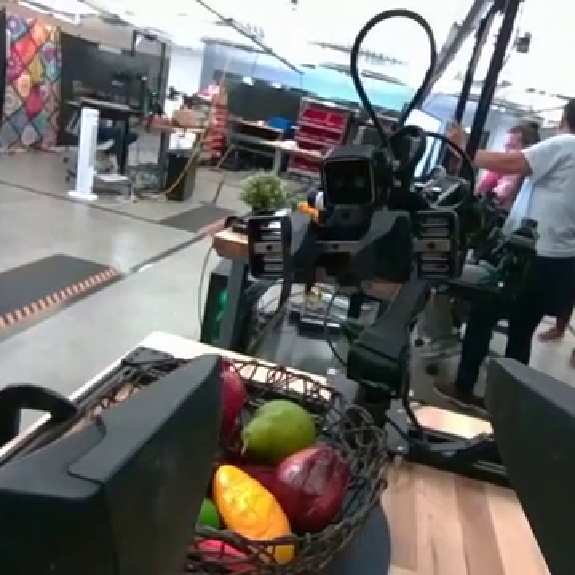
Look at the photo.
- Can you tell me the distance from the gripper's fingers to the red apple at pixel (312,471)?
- About 0.448 meters.
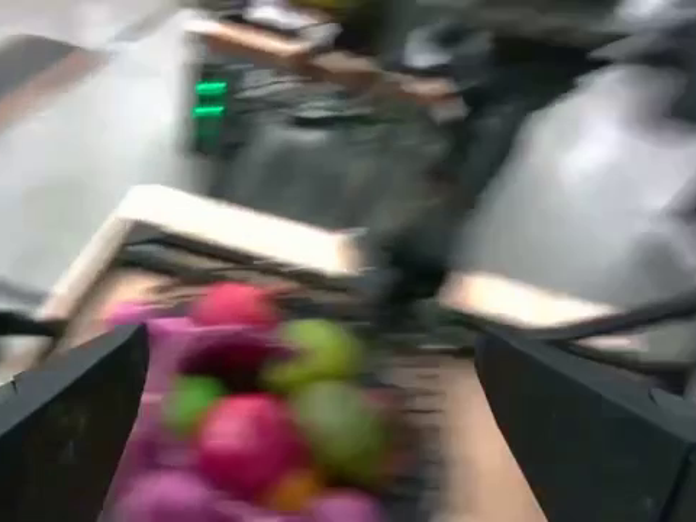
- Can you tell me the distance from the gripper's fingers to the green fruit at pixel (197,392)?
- About 0.307 meters.
